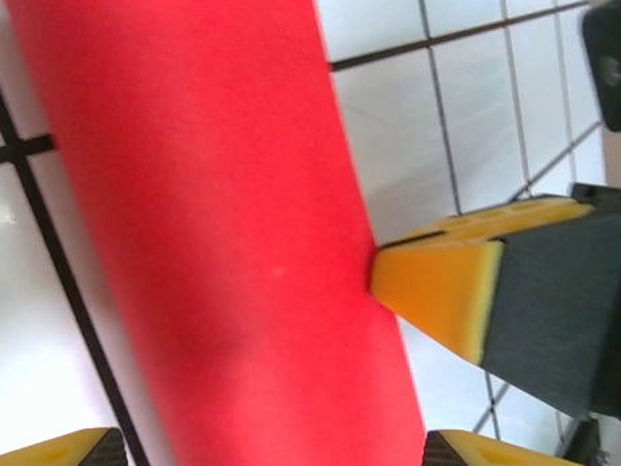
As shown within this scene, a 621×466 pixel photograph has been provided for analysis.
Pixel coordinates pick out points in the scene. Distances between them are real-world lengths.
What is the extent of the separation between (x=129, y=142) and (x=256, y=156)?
0.031 m

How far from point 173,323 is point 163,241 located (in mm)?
20

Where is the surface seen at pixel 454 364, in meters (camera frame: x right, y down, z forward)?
(0.072, 0.066, 0.272)

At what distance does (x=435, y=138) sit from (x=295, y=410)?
16.4 cm

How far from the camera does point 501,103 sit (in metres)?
0.323

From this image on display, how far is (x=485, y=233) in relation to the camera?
0.155m

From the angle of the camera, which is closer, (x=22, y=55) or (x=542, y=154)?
(x=22, y=55)

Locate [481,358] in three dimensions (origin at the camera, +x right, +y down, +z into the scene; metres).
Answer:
(0.047, 0.035, 0.149)

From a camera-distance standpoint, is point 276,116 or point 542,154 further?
point 542,154

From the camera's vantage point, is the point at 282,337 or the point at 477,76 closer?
the point at 282,337

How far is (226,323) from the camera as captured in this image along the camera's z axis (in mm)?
125

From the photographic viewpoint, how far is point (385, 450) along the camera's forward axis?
170mm

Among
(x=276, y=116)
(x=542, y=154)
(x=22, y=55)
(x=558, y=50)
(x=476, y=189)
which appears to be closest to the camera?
(x=22, y=55)

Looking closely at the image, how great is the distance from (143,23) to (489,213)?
12.5 centimetres

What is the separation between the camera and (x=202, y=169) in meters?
0.117

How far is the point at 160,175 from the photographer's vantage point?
11.3cm

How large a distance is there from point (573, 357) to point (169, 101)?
0.125m

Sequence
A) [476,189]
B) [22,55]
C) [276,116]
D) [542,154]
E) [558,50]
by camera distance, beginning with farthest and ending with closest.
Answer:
[558,50] → [542,154] → [476,189] → [276,116] → [22,55]

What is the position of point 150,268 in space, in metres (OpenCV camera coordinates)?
(-0.036, 0.008, 0.118)

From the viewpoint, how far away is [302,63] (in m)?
0.143

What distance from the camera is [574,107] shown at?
0.434 m

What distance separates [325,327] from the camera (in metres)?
0.148

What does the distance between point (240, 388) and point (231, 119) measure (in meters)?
0.065
